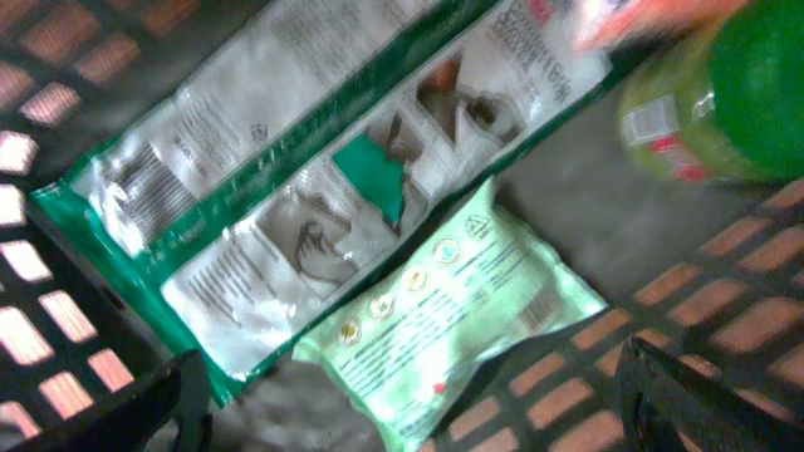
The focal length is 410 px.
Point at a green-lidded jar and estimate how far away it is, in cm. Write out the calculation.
Position in the image: (712, 98)
Edges: (711, 26), (711, 180)
Size in the image = 180 − 26 = 154 px
Physical size ≈ 6.2 cm
Depth = focal length × physical size / size in the image = 410 × 6.2 / 154 = 16.5 cm
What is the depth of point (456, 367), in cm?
17.8
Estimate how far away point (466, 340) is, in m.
0.178
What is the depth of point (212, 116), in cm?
18.9
